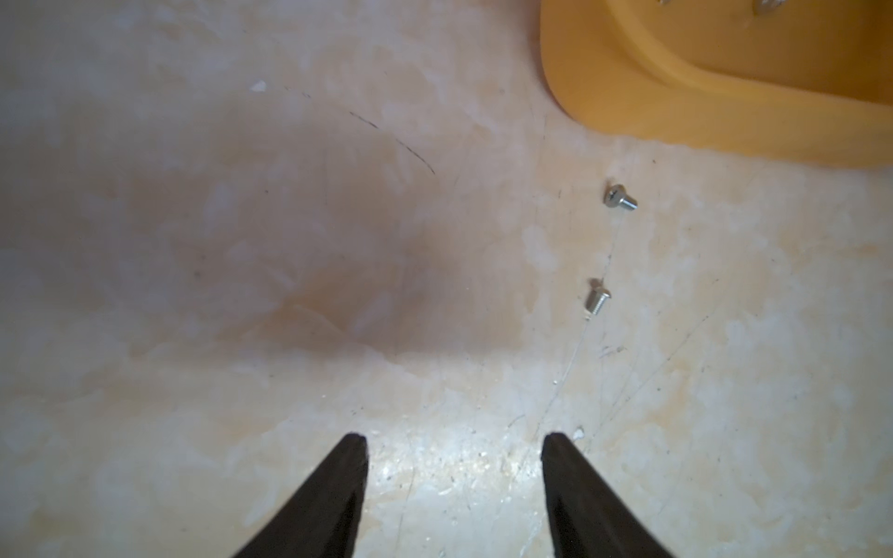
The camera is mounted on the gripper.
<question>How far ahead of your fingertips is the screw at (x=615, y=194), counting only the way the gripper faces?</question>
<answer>10.4 cm ahead.</answer>
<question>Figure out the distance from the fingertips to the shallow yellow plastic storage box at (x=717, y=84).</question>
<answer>It measures 13.8 cm.</answer>
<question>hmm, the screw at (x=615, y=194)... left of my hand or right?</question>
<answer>Right.</answer>
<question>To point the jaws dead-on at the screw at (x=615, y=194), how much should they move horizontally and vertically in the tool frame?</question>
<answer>Shift 8.7 cm right and 4.9 cm up.</answer>
